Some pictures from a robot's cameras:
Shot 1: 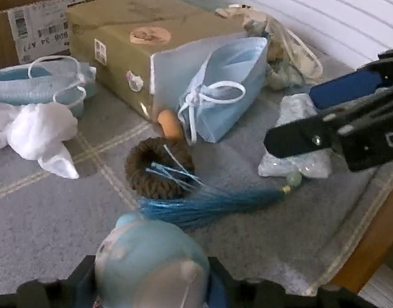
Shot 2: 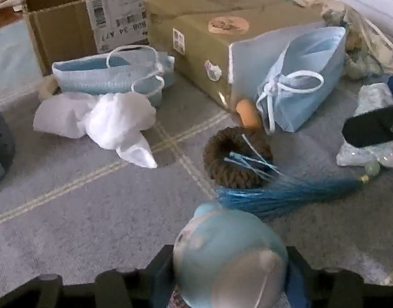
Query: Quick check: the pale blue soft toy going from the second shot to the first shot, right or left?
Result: Left
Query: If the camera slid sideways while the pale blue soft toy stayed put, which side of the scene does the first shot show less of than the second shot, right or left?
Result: Left
